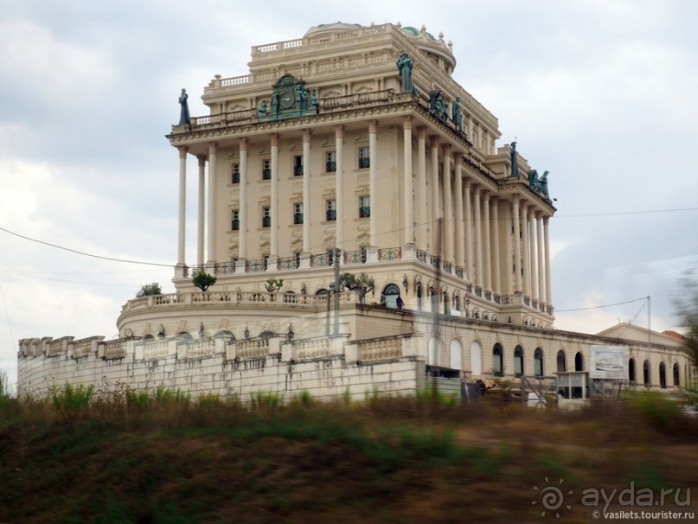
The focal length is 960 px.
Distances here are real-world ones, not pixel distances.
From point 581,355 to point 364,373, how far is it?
1005 inches

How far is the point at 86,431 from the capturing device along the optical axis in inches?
725

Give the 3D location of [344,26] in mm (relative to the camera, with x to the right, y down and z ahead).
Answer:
(-352, -19199, 77812)

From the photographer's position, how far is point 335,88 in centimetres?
6988

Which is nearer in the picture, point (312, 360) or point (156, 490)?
point (156, 490)

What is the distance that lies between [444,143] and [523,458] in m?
58.7

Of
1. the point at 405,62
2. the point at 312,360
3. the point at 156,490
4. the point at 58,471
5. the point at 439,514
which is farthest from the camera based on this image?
the point at 405,62

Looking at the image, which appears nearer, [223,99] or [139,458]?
[139,458]

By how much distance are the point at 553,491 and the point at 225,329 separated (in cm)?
3480

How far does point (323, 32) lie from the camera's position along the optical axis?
76.4 metres

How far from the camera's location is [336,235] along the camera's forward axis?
6456cm

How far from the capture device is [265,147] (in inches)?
2717

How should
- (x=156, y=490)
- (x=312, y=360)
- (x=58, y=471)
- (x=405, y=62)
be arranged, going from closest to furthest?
1. (x=156, y=490)
2. (x=58, y=471)
3. (x=312, y=360)
4. (x=405, y=62)

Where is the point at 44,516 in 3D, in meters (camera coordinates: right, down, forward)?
(-4.97, 4.16, 15.60)

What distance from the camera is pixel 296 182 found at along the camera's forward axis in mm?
67438

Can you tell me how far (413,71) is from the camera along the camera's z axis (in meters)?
70.6

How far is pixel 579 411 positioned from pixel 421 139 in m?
51.9

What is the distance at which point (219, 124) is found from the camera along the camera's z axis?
225 feet

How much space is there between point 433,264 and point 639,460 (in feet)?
171

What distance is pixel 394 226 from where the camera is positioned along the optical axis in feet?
207

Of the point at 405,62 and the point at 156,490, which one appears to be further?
the point at 405,62

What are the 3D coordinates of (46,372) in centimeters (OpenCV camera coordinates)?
(-1276, 465, 4025)

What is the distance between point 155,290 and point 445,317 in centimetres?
2741
